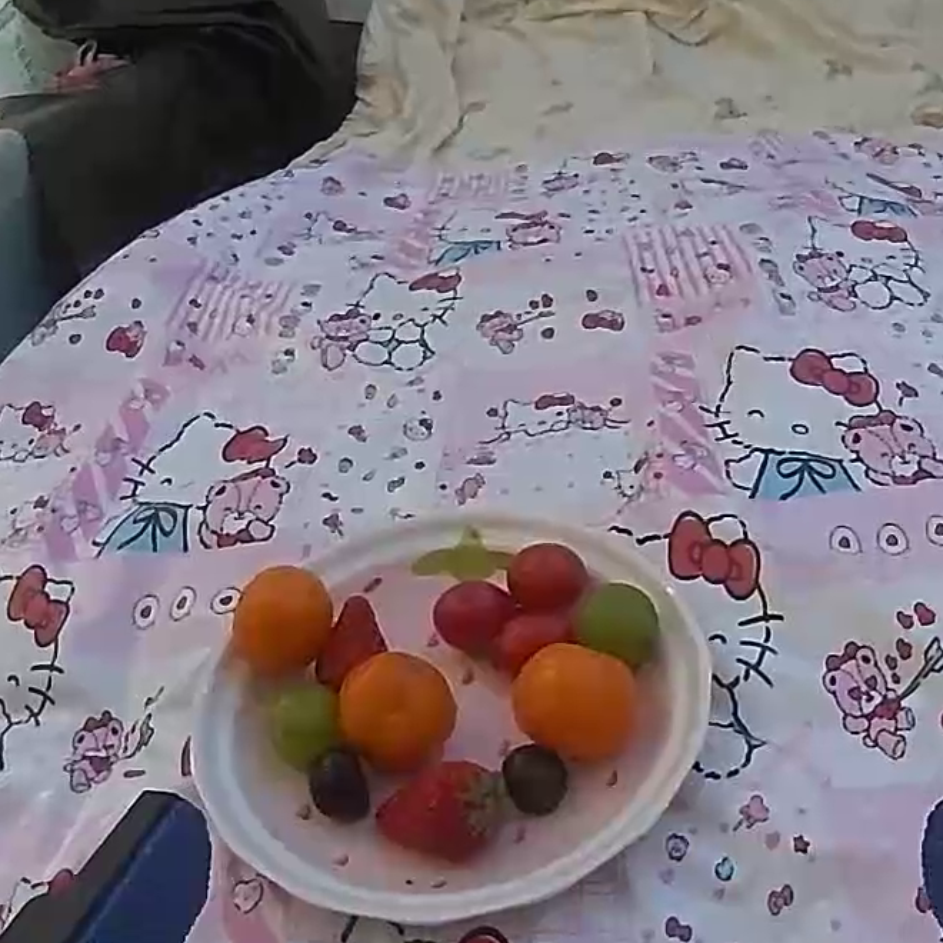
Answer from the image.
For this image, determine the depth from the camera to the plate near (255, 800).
12.0 inches

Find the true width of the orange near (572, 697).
1.7 inches

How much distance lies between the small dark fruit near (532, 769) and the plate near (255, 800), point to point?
4.1 inches

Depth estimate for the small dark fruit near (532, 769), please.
12.1 inches

